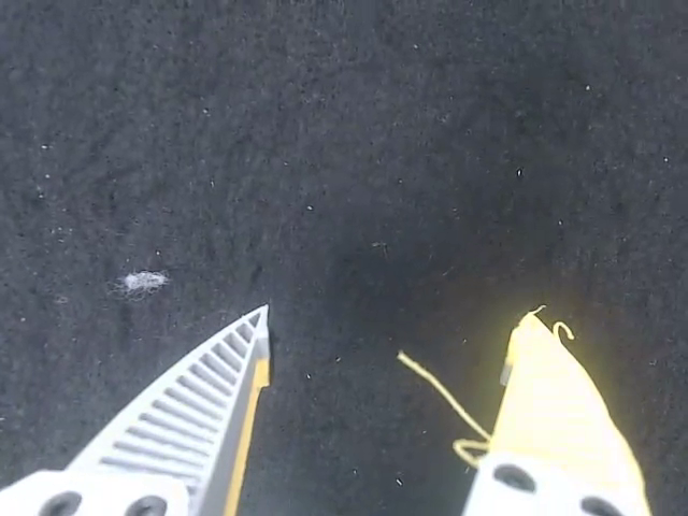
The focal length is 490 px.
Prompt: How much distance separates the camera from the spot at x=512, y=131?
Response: roughly 19.0 cm

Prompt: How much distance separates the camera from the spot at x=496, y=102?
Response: roughly 18.9 cm

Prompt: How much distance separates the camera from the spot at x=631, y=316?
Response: roughly 19.7 cm

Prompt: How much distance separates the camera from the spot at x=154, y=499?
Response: roughly 6.9 cm

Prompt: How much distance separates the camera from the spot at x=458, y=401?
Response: roughly 18.9 cm

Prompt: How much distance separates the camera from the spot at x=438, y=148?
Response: roughly 18.5 cm

